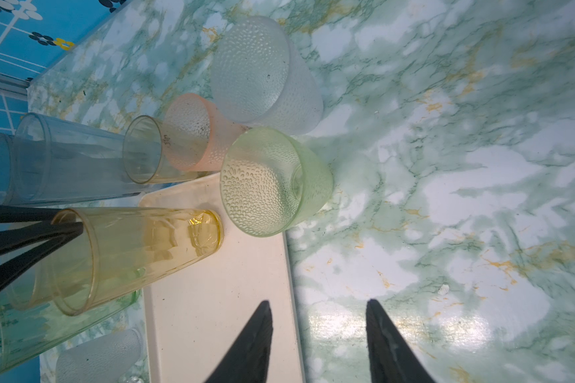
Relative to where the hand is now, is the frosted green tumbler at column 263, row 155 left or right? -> Left
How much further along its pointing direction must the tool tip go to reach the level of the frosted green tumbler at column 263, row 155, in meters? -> 0.096 meters
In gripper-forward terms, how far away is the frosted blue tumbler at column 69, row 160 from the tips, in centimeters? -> 15.1 centimeters
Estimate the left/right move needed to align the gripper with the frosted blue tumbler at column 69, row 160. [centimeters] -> 24.8 centimeters left
